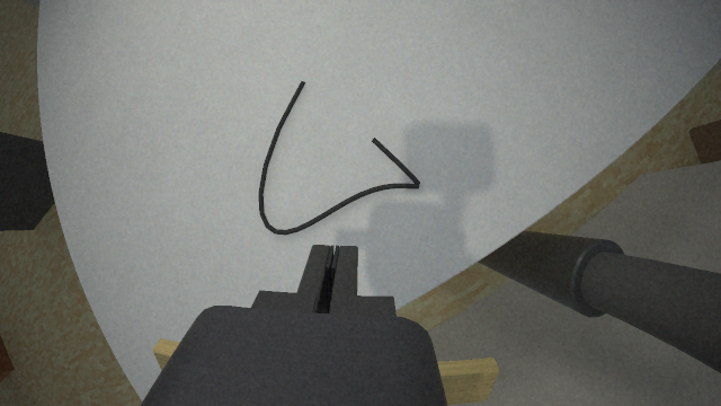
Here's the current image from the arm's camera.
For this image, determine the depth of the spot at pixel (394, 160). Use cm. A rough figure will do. 32
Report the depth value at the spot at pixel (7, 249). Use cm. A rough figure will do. 117
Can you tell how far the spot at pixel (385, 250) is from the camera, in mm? 320
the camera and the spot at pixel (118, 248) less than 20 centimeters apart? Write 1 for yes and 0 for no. 0
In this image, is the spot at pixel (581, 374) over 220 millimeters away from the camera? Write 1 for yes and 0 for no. 1
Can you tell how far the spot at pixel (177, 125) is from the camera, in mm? 340
